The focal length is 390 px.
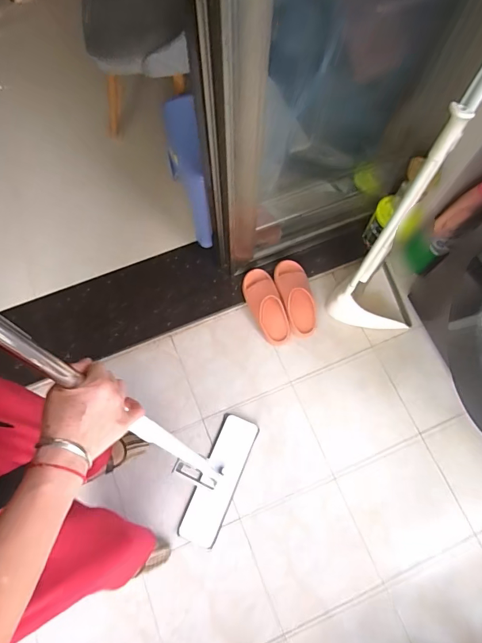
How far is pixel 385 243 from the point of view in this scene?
3.256ft

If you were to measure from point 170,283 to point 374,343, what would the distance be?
0.703 m

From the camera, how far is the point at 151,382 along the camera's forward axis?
3.989 feet

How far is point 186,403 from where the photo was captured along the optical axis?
120.3 cm

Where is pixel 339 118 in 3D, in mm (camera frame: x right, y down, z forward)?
(293, -602, 1159)

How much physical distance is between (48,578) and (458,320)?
3.931ft

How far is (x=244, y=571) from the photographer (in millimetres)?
1044

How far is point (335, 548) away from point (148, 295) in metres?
0.927

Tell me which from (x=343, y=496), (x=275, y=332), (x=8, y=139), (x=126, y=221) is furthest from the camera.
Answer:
(x=8, y=139)

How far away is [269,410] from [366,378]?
326mm

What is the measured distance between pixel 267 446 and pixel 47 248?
993 millimetres

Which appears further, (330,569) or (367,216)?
(367,216)

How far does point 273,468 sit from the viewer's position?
1.133 meters

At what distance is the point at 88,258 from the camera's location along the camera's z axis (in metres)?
1.351

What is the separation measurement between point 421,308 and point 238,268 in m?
0.620

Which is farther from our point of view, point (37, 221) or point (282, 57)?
point (37, 221)

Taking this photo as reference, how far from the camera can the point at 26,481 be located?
1.161 feet

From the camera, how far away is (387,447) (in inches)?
45.63

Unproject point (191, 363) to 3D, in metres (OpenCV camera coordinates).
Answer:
(-0.159, 0.135, 1.245)

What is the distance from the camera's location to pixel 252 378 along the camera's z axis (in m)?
1.235

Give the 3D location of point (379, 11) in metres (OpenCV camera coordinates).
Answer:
(0.310, -0.695, 0.876)

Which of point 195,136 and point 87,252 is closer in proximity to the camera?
point 195,136

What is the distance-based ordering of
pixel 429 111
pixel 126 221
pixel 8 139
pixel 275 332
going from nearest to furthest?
1. pixel 429 111
2. pixel 275 332
3. pixel 126 221
4. pixel 8 139
